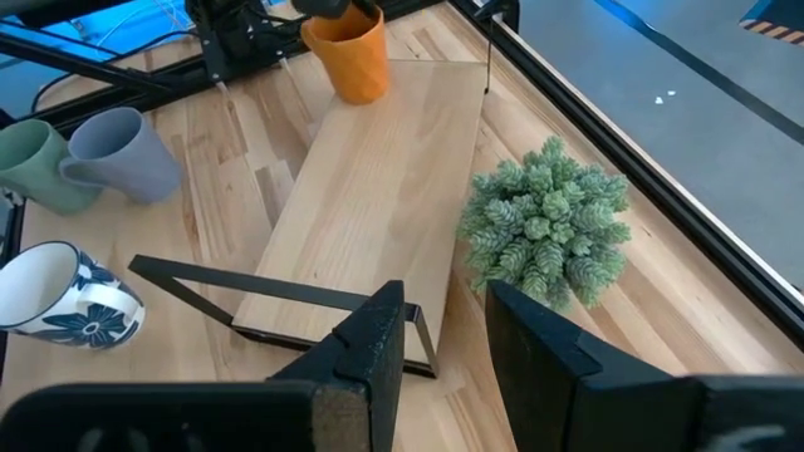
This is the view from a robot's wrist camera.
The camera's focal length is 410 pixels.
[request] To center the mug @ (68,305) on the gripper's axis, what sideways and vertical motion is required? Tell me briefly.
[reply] Shift 31.1 centimetres to the left and 13.4 centimetres down.
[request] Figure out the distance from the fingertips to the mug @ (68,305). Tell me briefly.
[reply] The mug @ (68,305) is 39.9 centimetres away.
